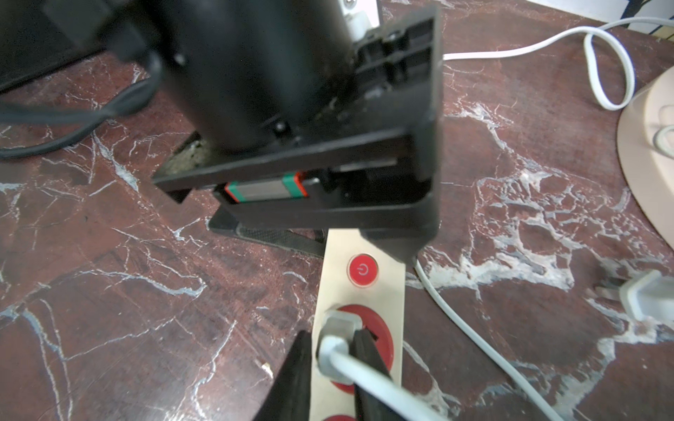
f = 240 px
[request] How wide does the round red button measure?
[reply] approximately 1.6cm
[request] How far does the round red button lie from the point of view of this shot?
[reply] approximately 12.2cm
